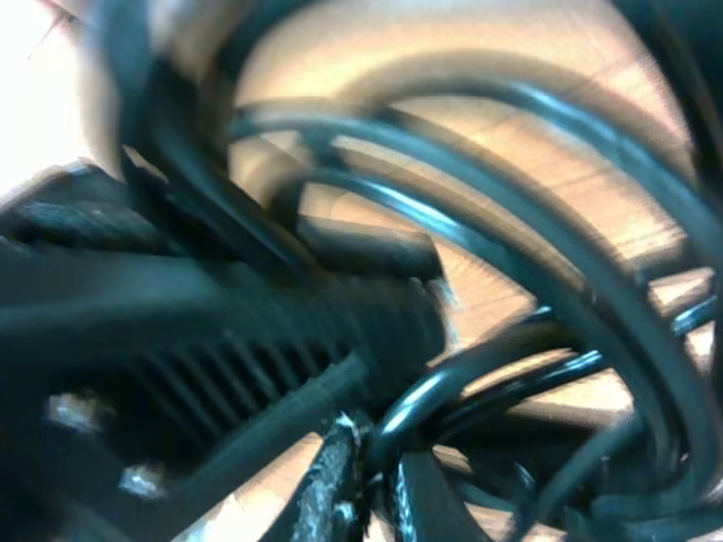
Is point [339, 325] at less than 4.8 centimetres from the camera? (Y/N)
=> N
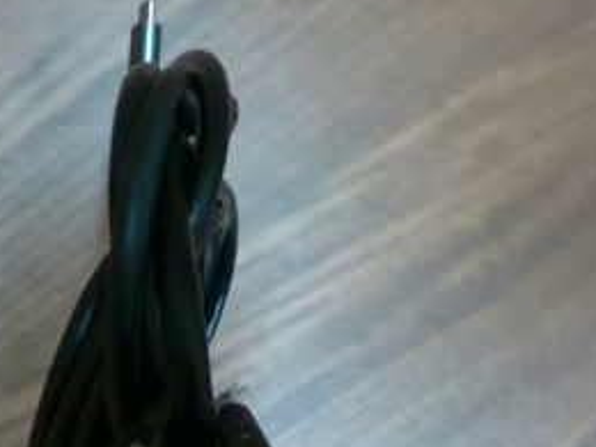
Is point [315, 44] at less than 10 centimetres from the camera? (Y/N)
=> N
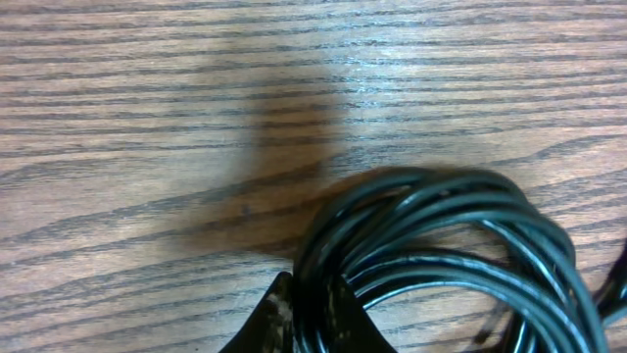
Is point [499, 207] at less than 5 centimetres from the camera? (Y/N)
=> N
